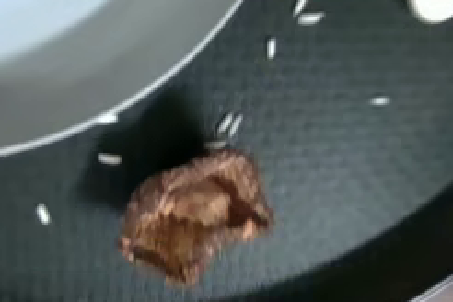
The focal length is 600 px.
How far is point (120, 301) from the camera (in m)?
0.201
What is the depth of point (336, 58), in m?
0.190
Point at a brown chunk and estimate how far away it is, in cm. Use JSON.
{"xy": [197, 210], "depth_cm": 17.0}
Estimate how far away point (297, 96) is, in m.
0.191
